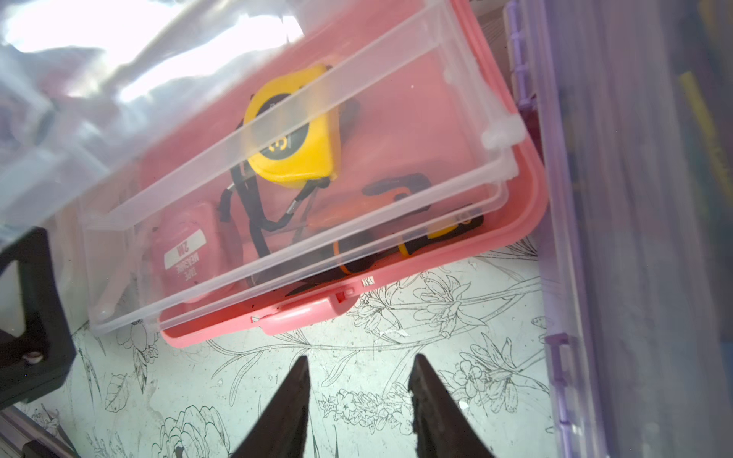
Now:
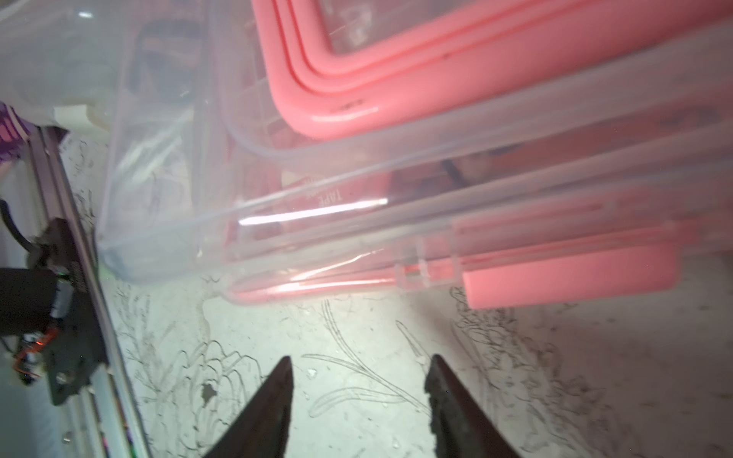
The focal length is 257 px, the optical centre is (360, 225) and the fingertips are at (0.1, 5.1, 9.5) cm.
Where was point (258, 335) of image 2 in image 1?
[186, 389]
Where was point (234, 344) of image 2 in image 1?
[177, 408]
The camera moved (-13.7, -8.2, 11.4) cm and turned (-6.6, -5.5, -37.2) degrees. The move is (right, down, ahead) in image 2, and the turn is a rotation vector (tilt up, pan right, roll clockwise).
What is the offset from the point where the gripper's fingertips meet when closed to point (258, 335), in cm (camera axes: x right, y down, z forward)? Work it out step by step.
In image 1: (186, 389)
Lens distortion: small
Without the rotation = (186, 389) rotated by (6.6, 5.5, 37.2) degrees = (177, 229)
Parallax in y = 229 - 335 = -106 px
Pixels from centre = 229 - 225 = 4 px
Depth = (focal length · move down - pixels from centre · move ahead) / parallax = (257 · (-8.2) - 4 · 11.4) / (-106) = (-2107.4 - 45.6) / (-106) = -2153 / (-106) = 20.3 cm
Right of the camera ≈ -8.1 cm
Down from the camera ≈ 8.1 cm
From the fingertips = (right, down, depth) - fingertips = (-8.1, 8.1, 20.3) - (0.1, 5.1, 9.5) = (-8.2, 3.0, 10.8) cm
Is that point where the fingertips would close? no
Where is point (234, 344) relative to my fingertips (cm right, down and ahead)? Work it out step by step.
In image 1: (177, 408)
Lens distortion: small
Without the rotation = (177, 408) rotated by (6.6, 5.5, 37.2) degrees = (162, 237)
Parallax in y = 237 - 344 = -107 px
Pixels from centre = 237 - 225 = 12 px
Depth = (focal length · move down - pixels from centre · move ahead) / parallax = (257 · (-8.2) - 12 · 11.4) / (-107) = (-2107.4 - 136.8) / (-107) = -2244.2 / (-107) = 21.0 cm
Right of the camera ≈ -10.2 cm
Down from the camera ≈ 9.1 cm
From the fingertips = (right, down, depth) - fingertips = (-10.2, 9.1, 21.0) - (0.1, 5.1, 9.5) = (-10.3, 4.0, 11.5) cm
Is that point where the fingertips would close? no
